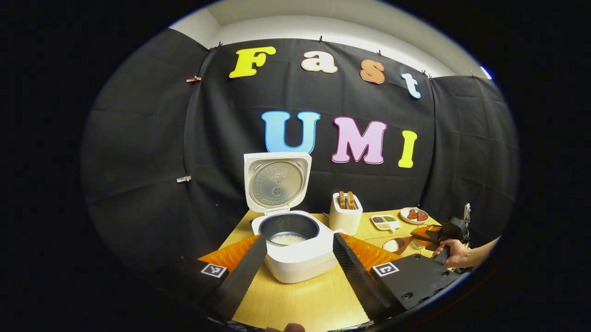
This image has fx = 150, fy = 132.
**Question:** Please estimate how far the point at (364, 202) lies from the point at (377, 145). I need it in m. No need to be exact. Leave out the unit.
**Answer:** 0.42

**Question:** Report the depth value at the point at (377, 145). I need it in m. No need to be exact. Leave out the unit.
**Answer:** 0.80

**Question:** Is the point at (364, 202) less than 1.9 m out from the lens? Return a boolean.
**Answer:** true

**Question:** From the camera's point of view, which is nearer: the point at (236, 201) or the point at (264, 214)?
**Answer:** point at (264, 214)

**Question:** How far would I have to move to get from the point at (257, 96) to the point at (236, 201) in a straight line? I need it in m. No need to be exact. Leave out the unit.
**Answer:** 0.72

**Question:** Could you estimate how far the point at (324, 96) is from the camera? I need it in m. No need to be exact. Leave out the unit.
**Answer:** 0.74

